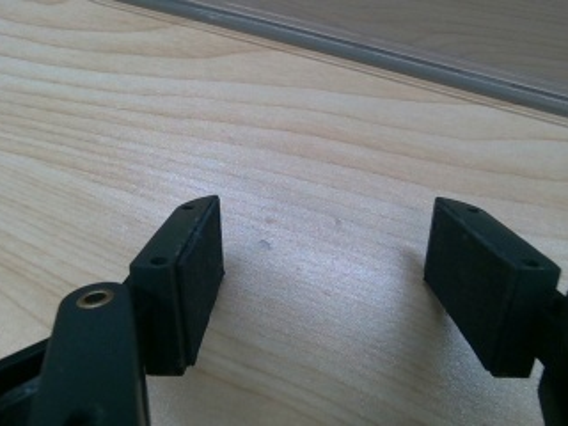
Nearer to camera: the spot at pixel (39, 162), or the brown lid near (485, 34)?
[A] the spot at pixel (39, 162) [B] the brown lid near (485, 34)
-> [A]
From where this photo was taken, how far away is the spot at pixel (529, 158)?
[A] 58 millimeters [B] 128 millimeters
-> [B]
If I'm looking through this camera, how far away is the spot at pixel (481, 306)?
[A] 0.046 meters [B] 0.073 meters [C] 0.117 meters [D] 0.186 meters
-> [B]
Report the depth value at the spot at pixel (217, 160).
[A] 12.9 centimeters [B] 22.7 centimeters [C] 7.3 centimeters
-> [A]
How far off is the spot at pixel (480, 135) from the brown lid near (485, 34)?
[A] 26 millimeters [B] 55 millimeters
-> [B]
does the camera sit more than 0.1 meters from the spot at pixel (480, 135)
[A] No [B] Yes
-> [B]
